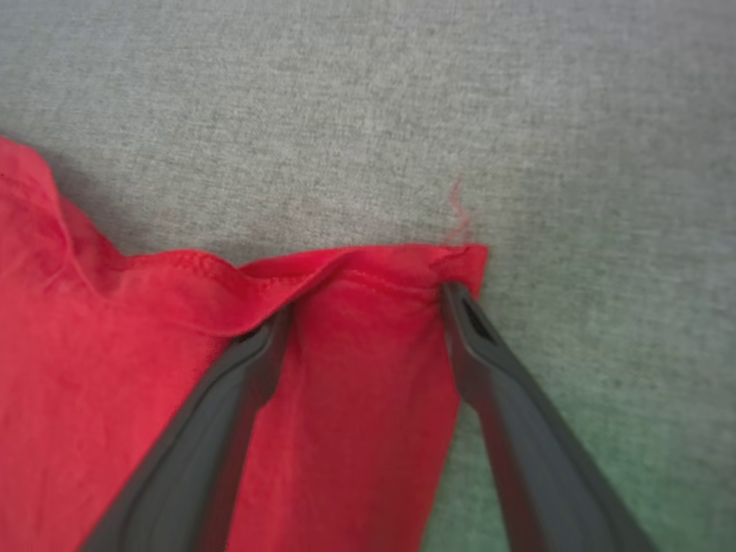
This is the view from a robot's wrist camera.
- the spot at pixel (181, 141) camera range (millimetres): 115
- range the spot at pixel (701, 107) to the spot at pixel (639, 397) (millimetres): 79
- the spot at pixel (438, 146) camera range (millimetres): 104
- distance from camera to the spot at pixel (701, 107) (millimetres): 97
